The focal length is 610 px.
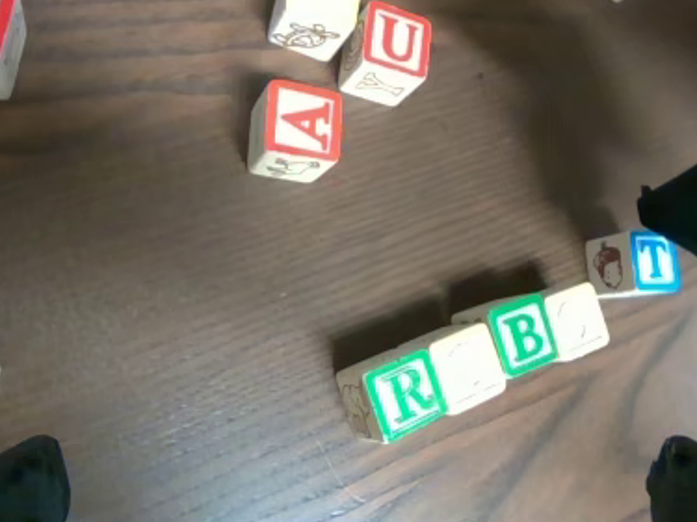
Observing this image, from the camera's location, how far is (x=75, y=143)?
231 millimetres

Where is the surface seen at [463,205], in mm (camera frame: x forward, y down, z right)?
(293, -27, 56)

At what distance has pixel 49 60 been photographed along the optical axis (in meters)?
0.23

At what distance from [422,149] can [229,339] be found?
128 millimetres

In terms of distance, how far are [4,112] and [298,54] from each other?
122mm

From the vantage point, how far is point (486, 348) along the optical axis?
0.25 metres

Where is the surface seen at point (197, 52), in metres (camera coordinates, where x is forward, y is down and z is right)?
(0.255, -0.088, -0.064)

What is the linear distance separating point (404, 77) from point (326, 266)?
88mm

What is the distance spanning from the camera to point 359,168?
0.28m

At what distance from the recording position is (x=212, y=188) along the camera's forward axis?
0.813 feet

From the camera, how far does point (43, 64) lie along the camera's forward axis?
0.23 metres

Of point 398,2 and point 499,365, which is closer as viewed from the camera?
point 499,365

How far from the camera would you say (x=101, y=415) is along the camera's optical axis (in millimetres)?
219

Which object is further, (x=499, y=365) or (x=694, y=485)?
(x=499, y=365)

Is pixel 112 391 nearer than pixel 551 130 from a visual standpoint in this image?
Yes

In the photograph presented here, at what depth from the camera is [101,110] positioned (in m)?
0.24

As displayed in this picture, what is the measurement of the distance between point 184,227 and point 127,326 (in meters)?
0.04

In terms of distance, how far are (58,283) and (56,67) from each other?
3.30 inches

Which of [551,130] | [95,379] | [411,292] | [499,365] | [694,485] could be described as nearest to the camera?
[694,485]

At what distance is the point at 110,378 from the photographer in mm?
222

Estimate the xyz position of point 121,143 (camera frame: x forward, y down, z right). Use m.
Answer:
(0.237, -0.046, -0.089)

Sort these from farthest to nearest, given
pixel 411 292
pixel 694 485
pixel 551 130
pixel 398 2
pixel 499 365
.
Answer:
pixel 551 130, pixel 398 2, pixel 411 292, pixel 499 365, pixel 694 485

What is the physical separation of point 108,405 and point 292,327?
76 mm
